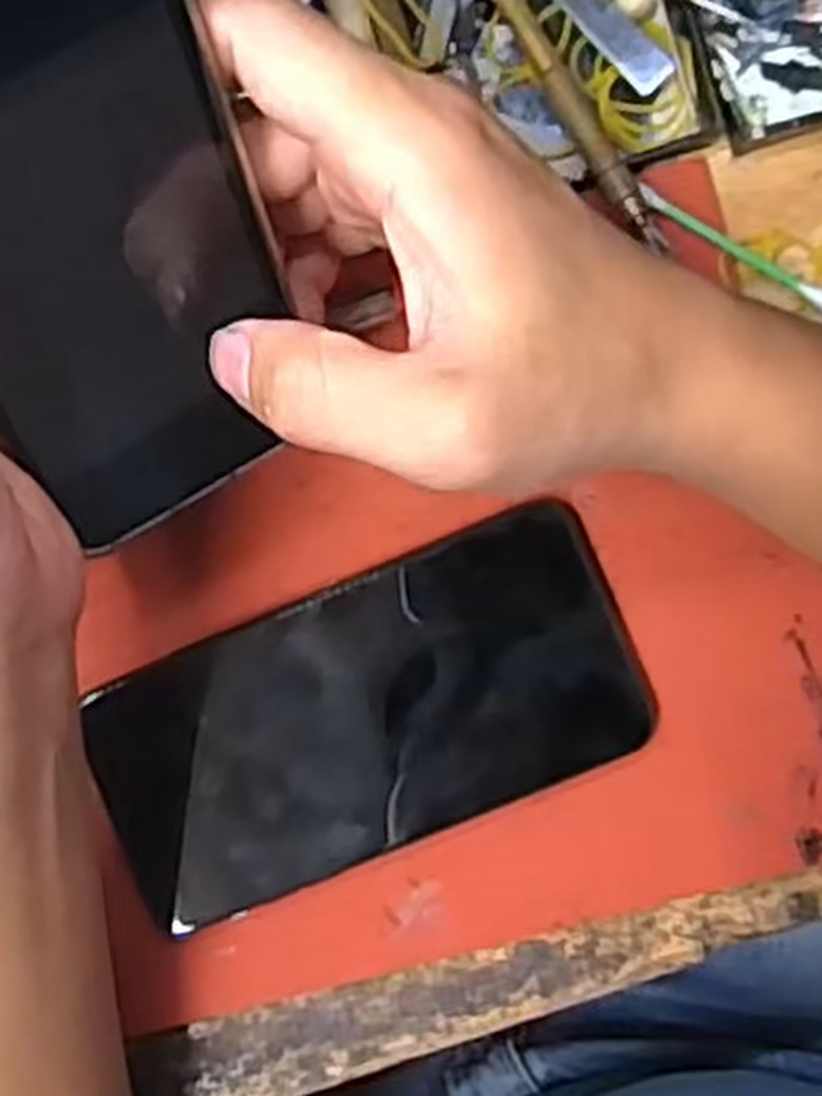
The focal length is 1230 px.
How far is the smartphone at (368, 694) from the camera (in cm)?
35.3
